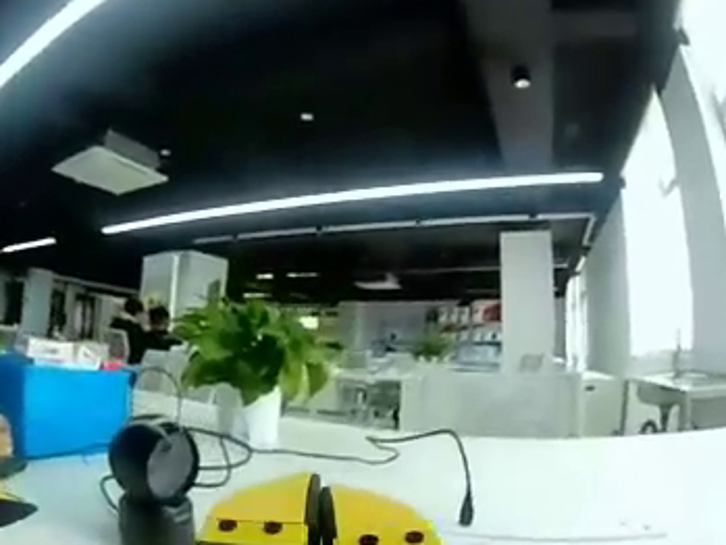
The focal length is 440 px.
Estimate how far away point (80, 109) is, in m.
3.063
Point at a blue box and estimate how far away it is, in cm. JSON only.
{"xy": [63, 410], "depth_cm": 56.9}
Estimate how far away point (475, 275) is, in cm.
543.7
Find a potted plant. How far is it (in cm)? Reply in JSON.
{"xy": [254, 348], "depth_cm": 85.7}
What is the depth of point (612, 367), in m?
3.940
